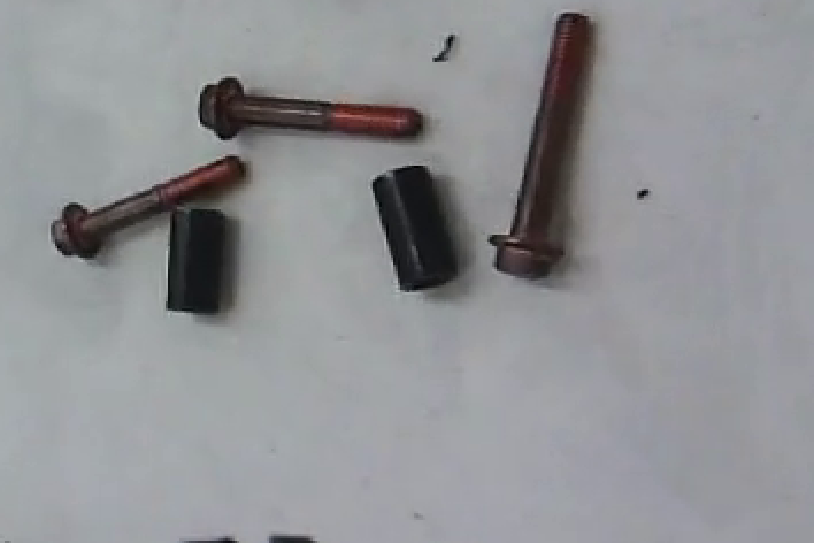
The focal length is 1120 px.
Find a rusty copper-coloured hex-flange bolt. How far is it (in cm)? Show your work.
Position in the image: (79, 233)
Edge pixels: (54, 238), (237, 183)
Size in pixels = √((237 - 54)² + (238 - 183)²) = 191 px
Real size ≈ 6.7 cm
Depth = focal length × real size / size in pixels = 1120 × 6.7 / 191 = 39.3 cm
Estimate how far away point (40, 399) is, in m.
0.409
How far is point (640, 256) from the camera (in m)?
0.302
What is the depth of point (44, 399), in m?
0.408
